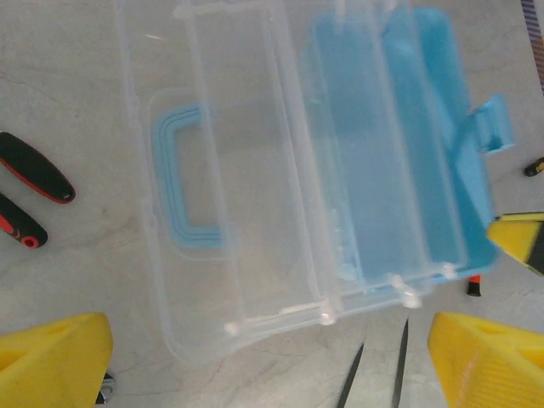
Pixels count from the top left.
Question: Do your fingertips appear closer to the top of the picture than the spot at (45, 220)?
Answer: No.

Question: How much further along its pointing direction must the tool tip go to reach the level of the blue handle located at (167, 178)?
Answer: 20.9 cm.

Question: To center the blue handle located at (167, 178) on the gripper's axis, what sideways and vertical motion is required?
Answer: 8.9 cm left and 3.7 cm down.

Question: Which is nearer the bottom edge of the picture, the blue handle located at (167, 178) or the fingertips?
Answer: The fingertips.

